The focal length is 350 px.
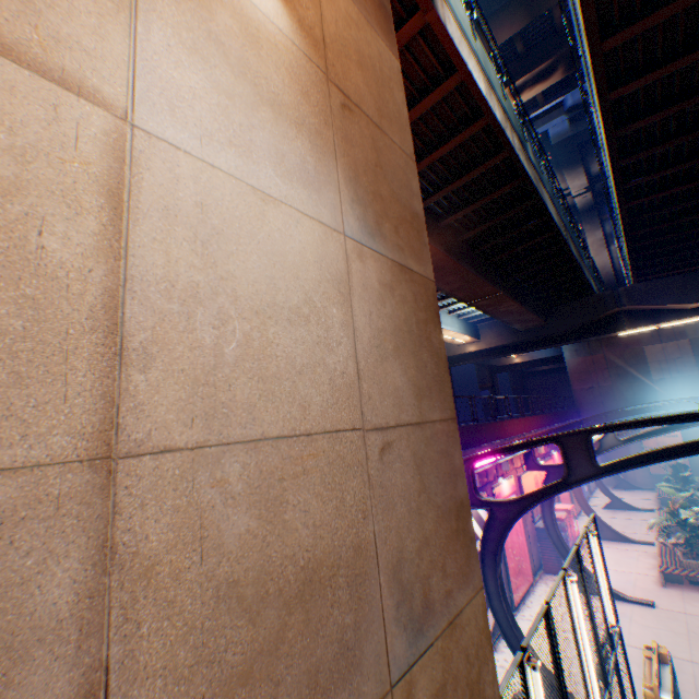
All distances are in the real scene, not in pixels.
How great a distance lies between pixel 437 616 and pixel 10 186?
11.3ft

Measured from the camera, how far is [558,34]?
72.3 feet

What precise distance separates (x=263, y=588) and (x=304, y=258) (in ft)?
6.08

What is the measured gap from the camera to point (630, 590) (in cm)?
1414

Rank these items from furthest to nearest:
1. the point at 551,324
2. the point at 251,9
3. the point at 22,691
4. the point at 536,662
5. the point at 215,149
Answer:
the point at 551,324
the point at 536,662
the point at 251,9
the point at 215,149
the point at 22,691

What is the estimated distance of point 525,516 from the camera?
16828mm

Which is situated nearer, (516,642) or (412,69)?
(412,69)

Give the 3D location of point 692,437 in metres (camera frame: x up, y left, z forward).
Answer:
(-7.27, -28.39, 28.89)

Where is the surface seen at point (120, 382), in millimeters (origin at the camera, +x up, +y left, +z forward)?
(-130, 893, 1363)

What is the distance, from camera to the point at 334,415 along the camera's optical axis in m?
2.22

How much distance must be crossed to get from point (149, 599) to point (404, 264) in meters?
3.03

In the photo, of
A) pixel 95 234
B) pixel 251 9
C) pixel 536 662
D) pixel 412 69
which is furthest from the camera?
pixel 412 69

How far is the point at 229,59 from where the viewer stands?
2.19 metres

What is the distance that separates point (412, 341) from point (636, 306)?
2866 cm

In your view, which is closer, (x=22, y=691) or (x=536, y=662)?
(x=22, y=691)

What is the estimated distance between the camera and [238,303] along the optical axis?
73.1 inches

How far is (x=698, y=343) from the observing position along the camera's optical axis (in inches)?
1151

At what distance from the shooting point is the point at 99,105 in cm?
153

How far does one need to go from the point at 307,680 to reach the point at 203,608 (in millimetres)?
731

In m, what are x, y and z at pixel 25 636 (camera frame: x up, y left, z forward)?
(-0.85, 0.96, 1.04)

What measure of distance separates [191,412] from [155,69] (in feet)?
5.72

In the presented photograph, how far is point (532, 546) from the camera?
1653 cm

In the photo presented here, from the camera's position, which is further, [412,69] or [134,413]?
[412,69]
